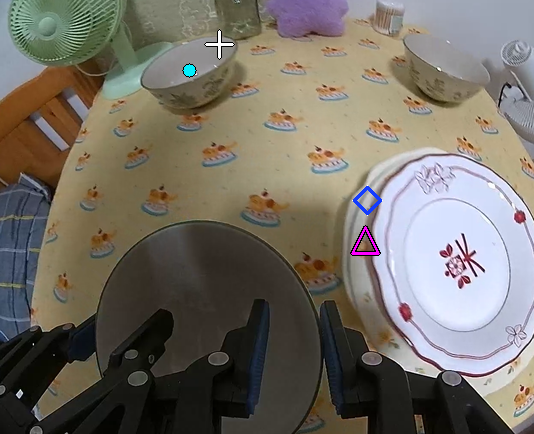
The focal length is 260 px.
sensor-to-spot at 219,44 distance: 29.8 centimeters
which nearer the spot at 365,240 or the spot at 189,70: the spot at 365,240
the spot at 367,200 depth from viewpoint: 18.8 centimeters
